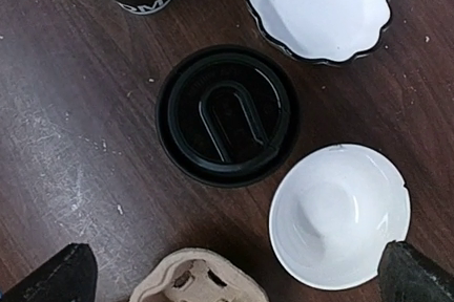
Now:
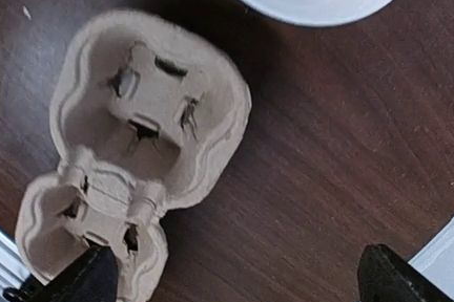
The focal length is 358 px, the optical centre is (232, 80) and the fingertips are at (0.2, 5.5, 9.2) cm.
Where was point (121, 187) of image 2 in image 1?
out of view
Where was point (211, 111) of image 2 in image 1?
out of view
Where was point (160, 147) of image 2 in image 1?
out of view
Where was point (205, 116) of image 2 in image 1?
out of view
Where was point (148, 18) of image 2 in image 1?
[214, 255]
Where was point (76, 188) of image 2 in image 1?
out of view
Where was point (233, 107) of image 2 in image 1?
out of view
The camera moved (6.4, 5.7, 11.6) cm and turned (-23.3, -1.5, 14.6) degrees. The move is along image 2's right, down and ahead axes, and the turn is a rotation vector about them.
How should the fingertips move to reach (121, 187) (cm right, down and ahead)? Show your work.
Match in image 1: out of view, so can't triangulate
Estimated depth ≈ 19.6 cm
Right of the camera ≈ -6.5 cm
Down from the camera ≈ 6.3 cm
Offset = (right, down, depth) - fingertips = (-6.5, 6.3, 19.6) - (0.2, 5.5, 9.2) = (-6.7, 0.8, 10.4) cm
If I closed now, would that point be between the fingertips? no
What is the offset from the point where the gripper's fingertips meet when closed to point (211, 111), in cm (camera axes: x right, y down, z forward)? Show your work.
Match in image 1: out of view, so can't triangulate
Estimated depth ≈ 20.4 cm
Right of the camera = (x - centre x) * depth / focal length = (211 - 232) * 20.4 / 358 = -1.2 cm
Down from the camera = (y - centre y) * depth / focal length = (111 - 80) * 20.4 / 358 = 1.8 cm
Offset = (right, down, depth) - fingertips = (-1.2, 1.8, 20.4) - (0.2, 5.5, 9.2) = (-1.4, -3.7, 11.2) cm
If I closed now, would that point be between the fingertips? no
